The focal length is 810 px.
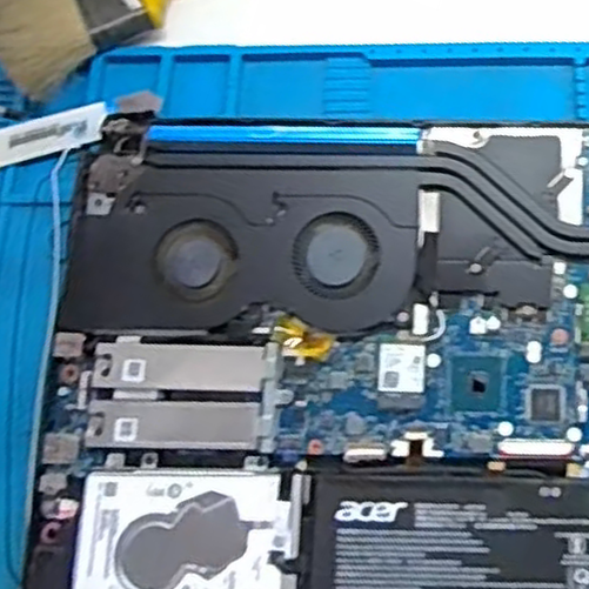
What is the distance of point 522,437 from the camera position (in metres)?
0.38

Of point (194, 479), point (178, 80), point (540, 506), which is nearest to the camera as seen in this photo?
point (540, 506)

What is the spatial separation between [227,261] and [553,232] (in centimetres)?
16.0

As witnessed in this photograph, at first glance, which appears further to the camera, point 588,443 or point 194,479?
point 194,479

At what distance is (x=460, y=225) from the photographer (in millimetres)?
388

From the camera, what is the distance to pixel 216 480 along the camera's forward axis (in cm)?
40.6

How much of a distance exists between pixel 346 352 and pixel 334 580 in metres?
0.10

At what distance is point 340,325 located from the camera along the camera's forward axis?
398 millimetres

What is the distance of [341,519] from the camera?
0.39 metres

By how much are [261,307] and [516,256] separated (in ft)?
0.41

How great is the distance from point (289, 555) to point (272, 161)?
18.1cm

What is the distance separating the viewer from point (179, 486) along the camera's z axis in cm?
40.7

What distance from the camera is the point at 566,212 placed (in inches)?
14.89

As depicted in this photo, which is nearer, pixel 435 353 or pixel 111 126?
pixel 435 353

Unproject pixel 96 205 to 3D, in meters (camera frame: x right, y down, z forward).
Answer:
(-0.098, -0.048, 0.435)

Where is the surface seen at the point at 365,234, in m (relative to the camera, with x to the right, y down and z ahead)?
(0.035, -0.029, 0.397)

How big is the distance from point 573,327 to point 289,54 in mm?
224

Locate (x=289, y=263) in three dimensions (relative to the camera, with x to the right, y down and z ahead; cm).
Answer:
(-0.1, -1.6, 40.2)

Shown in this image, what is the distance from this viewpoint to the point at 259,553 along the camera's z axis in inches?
15.63

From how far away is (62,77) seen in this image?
467mm

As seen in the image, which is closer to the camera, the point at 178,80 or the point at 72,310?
the point at 72,310

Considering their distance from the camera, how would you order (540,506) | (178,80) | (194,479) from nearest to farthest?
(540,506)
(194,479)
(178,80)

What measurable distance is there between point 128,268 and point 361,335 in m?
0.12
